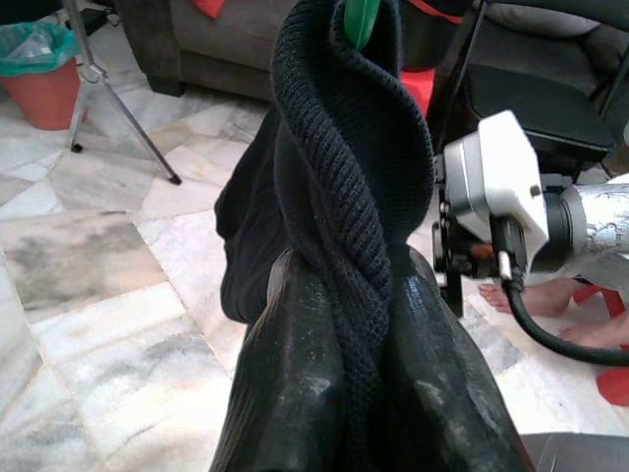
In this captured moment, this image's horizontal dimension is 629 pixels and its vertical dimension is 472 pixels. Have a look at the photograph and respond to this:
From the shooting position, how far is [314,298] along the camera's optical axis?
0.064m

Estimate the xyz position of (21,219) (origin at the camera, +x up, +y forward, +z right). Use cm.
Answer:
(4.1, 107.7, -81.8)

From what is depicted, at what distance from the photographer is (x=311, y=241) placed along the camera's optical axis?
0.232 feet

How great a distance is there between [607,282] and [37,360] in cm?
101.9

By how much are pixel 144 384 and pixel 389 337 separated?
92.8cm

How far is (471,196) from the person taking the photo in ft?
0.600

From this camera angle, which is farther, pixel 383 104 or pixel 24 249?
pixel 24 249

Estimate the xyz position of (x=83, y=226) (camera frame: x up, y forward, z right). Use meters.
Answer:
(0.022, 1.089, -0.654)

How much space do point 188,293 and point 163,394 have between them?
25.1 centimetres

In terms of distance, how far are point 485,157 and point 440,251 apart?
6.3 centimetres

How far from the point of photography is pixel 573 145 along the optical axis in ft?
3.295

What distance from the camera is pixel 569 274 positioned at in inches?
9.43

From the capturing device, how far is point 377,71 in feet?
0.231

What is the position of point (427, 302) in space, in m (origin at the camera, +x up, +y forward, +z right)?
(-0.011, 0.062, 0.017)

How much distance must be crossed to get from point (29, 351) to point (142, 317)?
0.766 feet

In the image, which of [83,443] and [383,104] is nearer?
[383,104]

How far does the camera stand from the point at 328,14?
69mm

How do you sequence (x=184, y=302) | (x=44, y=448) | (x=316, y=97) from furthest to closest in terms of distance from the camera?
(x=184, y=302)
(x=44, y=448)
(x=316, y=97)

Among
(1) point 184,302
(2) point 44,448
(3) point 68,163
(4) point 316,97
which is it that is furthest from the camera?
(3) point 68,163

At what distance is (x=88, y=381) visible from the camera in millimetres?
835

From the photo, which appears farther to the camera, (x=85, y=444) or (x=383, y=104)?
(x=85, y=444)

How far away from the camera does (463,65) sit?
1134 mm
